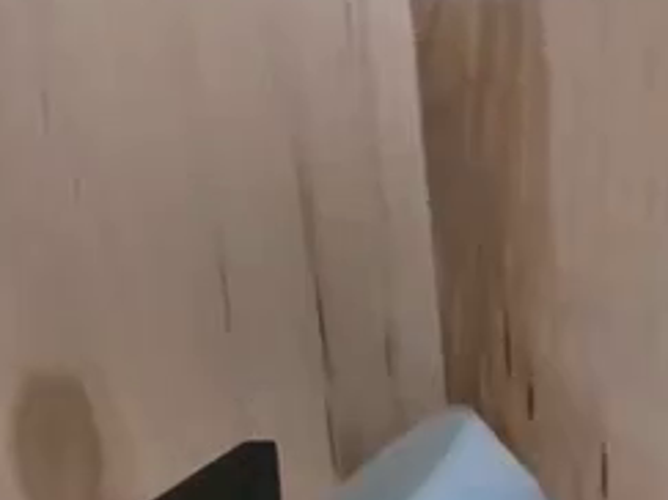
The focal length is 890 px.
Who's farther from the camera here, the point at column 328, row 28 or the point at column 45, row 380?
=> The point at column 45, row 380
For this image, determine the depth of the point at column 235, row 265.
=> About 130 millimetres
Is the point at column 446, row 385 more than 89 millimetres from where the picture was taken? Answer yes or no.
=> Yes
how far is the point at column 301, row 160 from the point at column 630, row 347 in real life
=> About 51 millimetres
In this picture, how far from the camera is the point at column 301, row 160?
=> About 124 millimetres
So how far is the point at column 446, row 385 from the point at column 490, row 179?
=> About 30 millimetres
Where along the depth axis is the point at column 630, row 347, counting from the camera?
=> About 116 millimetres
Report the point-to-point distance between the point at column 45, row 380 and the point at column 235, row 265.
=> About 39 millimetres
